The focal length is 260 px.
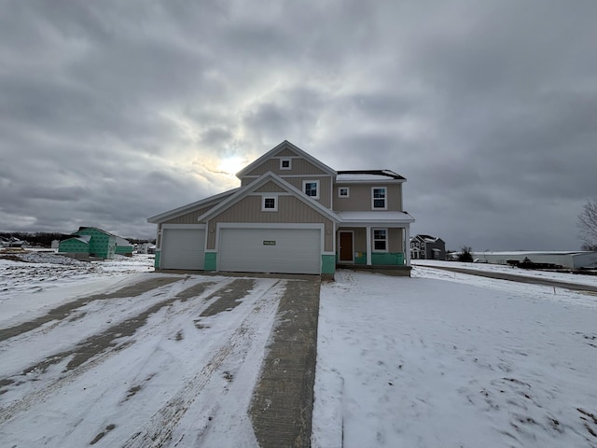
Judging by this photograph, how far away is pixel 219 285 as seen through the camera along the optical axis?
10008mm

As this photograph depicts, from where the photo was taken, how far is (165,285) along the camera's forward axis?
388 inches

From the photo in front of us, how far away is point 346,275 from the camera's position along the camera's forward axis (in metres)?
13.9

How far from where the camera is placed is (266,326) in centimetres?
591

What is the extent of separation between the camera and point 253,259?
13422 mm

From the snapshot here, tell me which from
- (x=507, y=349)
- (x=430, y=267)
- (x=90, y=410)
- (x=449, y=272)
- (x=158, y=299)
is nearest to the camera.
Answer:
(x=90, y=410)

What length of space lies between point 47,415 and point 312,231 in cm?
1097

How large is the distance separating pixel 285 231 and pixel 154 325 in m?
8.18

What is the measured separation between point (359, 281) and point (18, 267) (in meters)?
17.0

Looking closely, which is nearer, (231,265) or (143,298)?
(143,298)

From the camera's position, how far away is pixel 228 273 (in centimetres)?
1288

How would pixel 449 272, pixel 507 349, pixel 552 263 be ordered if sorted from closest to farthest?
pixel 507 349 < pixel 449 272 < pixel 552 263

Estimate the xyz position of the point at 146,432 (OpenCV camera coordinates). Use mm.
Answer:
(-1610, 2214, 2789)

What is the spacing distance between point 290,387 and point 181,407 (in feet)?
4.56

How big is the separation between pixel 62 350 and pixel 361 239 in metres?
15.8

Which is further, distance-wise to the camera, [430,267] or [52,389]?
[430,267]

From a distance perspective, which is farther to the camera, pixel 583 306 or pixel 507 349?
pixel 583 306

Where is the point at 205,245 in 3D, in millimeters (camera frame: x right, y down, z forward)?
(-4827, 1140, 13656)

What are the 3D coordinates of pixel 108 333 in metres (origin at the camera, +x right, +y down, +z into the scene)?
(-3.90, 2.25, 5.39)

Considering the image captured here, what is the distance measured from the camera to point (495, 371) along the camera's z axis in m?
4.28

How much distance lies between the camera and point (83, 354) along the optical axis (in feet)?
14.8

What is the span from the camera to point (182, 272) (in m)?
13.2

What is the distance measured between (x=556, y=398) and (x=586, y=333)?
4.44 m
